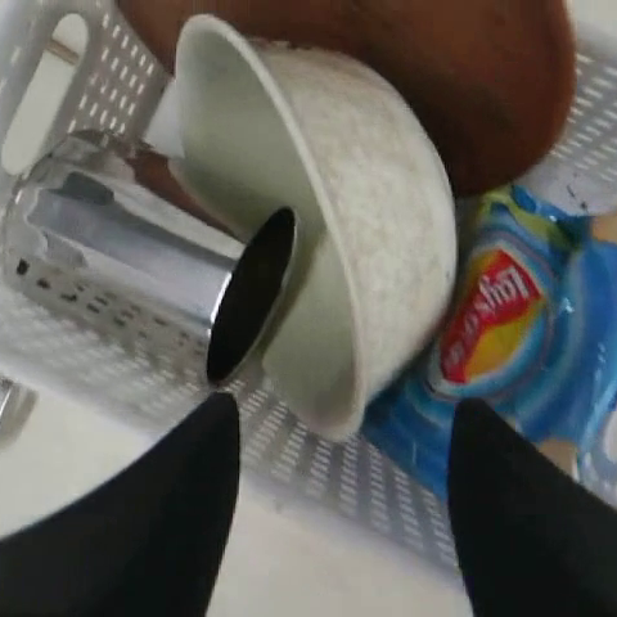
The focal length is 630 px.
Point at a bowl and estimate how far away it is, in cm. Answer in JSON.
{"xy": [356, 219], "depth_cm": 13.1}
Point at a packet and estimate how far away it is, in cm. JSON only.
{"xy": [536, 334], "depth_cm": 16.4}
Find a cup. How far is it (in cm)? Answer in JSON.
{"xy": [139, 246], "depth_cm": 18.0}
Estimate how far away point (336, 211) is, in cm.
12.6
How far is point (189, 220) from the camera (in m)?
0.181
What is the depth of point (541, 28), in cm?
13.5
